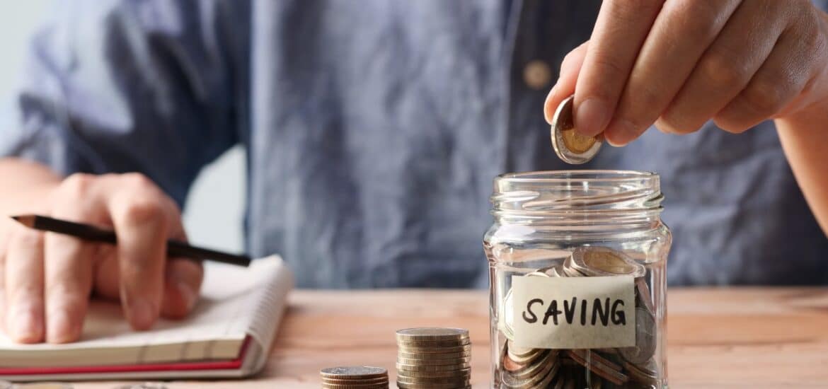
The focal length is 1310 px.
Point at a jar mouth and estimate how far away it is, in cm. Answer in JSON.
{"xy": [575, 194], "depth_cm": 47.7}
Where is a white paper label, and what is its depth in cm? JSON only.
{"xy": [573, 312], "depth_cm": 45.2}
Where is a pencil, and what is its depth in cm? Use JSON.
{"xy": [112, 239], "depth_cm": 63.3}
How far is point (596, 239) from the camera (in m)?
0.476
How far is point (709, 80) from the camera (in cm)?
47.1
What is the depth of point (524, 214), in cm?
48.1
